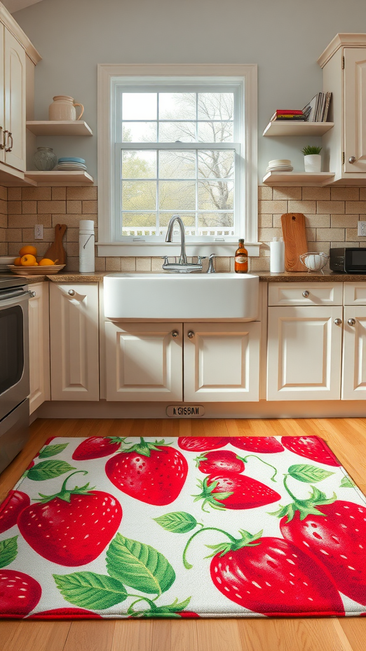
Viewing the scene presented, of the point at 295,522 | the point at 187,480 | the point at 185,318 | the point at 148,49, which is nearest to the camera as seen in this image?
the point at 295,522

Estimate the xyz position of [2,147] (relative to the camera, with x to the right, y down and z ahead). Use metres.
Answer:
(-0.95, -0.94, 2.59)

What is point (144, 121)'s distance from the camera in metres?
3.29

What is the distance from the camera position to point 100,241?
10.6ft

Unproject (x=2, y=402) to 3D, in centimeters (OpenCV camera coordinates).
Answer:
(-74, 31, 201)

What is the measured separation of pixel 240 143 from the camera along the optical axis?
128 inches

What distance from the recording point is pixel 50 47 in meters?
3.17

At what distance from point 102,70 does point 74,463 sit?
245 cm

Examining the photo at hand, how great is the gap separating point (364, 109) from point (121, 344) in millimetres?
1963

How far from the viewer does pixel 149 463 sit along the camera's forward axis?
7.23 feet

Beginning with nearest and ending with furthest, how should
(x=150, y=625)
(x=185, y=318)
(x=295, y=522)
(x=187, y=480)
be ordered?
(x=150, y=625), (x=295, y=522), (x=187, y=480), (x=185, y=318)

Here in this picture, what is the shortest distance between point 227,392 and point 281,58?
86.1 inches

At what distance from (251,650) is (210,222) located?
8.57 feet

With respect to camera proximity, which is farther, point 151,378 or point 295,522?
point 151,378

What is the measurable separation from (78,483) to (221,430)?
3.02ft

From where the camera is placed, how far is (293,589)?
4.46ft

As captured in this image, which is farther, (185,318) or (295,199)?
(295,199)

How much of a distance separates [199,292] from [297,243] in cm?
99

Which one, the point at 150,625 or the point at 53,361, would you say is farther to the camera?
the point at 53,361

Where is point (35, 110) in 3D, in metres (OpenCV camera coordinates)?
(-0.96, -1.40, 3.21)

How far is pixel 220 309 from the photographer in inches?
101

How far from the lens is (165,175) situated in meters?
3.31

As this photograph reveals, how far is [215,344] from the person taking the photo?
2717mm
